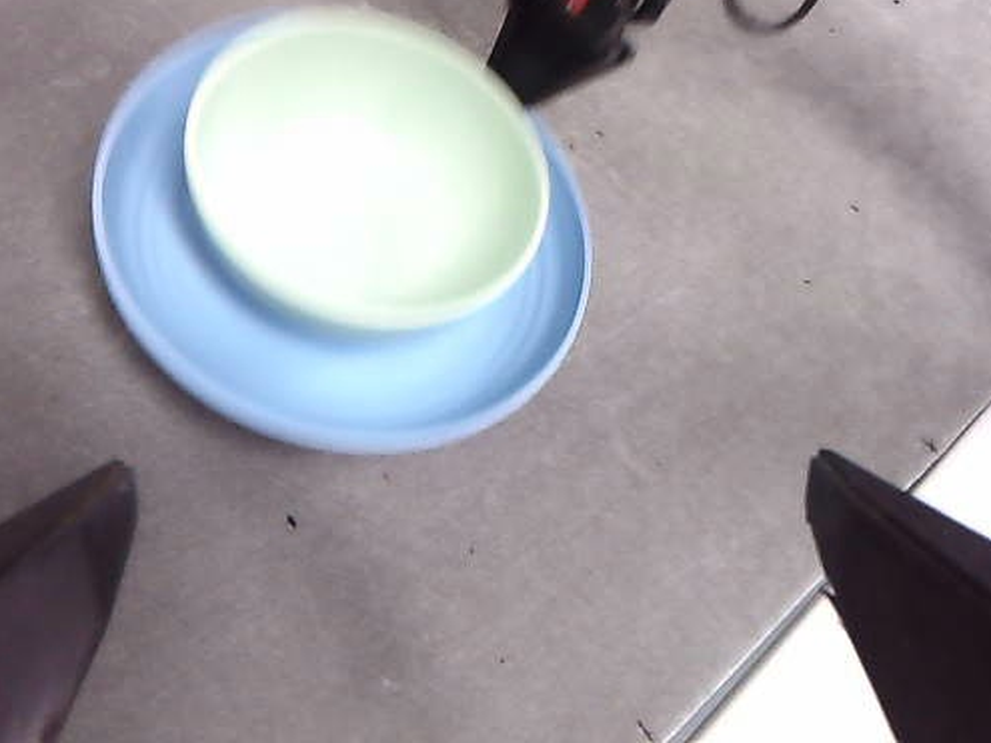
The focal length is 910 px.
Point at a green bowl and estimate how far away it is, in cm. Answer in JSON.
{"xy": [369, 177], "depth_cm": 42.2}
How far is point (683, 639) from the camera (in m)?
0.372
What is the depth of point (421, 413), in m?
0.381
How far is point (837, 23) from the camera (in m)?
0.685
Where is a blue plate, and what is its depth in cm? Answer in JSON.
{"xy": [303, 383], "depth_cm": 37.1}
